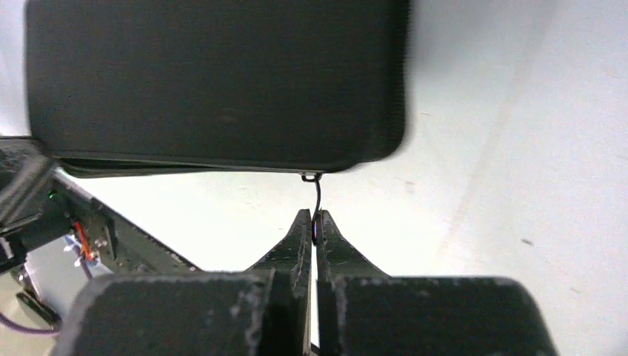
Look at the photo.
**Question:** Could you estimate how far the point at (508, 272) is from the camera?
Options: 7 inches | 14 inches
**Answer:** 7 inches

**Question:** Compare the depth of the point at (237, 222) and the point at (523, 124); which is closer to the camera?
Options: the point at (523, 124) | the point at (237, 222)
**Answer:** the point at (523, 124)

**Question:** How much distance separates the camera from the point at (594, 201)?
Options: 3 inches | 5 inches
**Answer:** 5 inches

**Question:** please estimate depth for the point at (421, 73)
Options: 6 inches | 13 inches
**Answer:** 6 inches

